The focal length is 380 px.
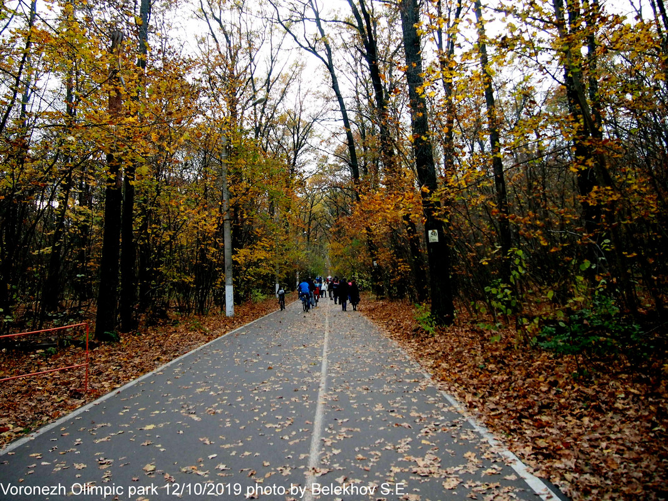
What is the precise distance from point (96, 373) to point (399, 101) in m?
13.1

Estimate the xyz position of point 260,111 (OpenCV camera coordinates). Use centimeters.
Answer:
(-522, -992, 2691)

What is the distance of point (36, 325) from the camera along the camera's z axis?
11.6 metres

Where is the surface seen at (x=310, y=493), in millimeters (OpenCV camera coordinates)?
(-225, 2297, 3566)

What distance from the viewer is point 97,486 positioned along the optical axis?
377cm

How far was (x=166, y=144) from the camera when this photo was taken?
12406 mm

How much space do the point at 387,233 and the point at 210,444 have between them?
18559 millimetres

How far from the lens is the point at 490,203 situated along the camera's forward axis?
10.7 metres

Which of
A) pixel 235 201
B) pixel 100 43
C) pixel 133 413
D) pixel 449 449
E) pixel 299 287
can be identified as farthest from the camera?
pixel 299 287

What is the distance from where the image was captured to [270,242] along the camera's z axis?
950 inches

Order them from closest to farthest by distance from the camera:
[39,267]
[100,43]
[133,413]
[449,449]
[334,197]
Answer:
1. [449,449]
2. [133,413]
3. [100,43]
4. [39,267]
5. [334,197]

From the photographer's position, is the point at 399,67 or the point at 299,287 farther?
the point at 299,287

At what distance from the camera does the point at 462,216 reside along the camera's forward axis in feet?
40.4

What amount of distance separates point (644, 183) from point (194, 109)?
482 inches

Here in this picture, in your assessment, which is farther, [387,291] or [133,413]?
[387,291]

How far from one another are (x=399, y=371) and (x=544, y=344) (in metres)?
2.96

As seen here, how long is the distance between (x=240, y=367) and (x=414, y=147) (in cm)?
808

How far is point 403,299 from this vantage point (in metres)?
23.7

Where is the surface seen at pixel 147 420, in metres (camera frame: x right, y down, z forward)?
(-2.76, 2.51, 5.58)

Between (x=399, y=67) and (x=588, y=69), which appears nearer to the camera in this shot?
(x=588, y=69)

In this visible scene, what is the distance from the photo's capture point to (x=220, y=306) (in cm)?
2286

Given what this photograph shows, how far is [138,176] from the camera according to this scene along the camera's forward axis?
12.3 meters

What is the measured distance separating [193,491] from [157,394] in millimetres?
3778
